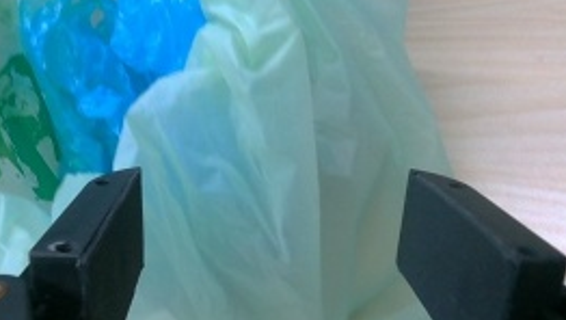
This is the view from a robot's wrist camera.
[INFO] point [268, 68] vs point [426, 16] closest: point [268, 68]
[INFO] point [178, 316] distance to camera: 13.2 cm
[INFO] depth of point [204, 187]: 11.4 cm
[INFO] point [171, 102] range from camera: 10.4 cm
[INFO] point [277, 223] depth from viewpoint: 11.4 cm
